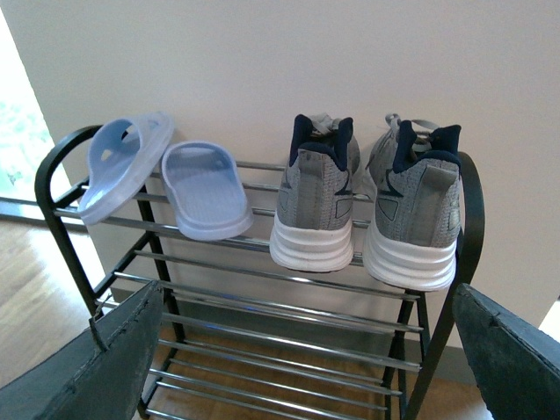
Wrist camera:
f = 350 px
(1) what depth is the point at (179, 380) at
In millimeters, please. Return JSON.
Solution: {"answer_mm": 799}
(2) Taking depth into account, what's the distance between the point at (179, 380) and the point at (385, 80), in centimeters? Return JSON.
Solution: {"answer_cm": 76}
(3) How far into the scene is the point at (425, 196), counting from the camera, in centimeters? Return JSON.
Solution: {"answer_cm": 27}
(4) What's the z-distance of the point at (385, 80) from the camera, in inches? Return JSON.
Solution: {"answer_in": 18}
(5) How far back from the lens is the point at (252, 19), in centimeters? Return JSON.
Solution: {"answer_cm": 47}
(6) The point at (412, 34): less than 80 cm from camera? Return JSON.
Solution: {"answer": true}
